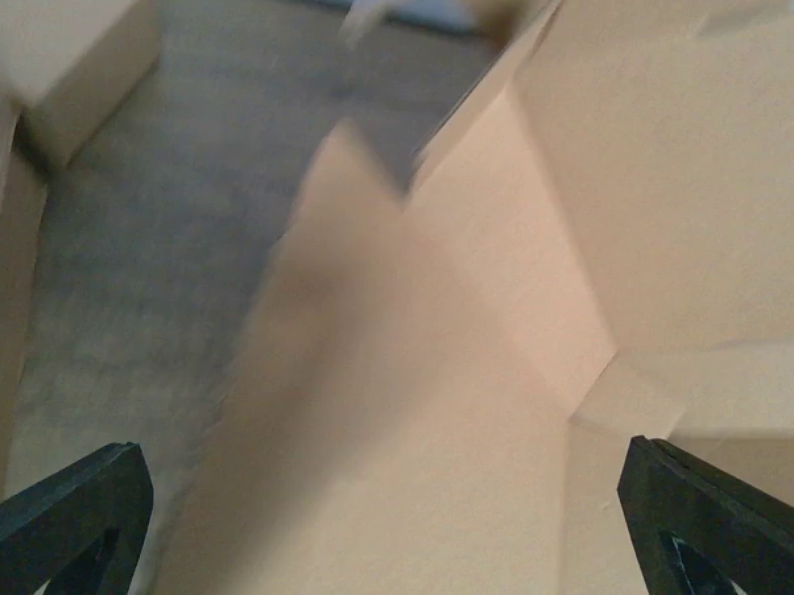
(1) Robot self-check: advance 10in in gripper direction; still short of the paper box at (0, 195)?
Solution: No.
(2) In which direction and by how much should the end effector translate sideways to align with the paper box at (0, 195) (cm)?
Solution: About 18.8cm left, I think.
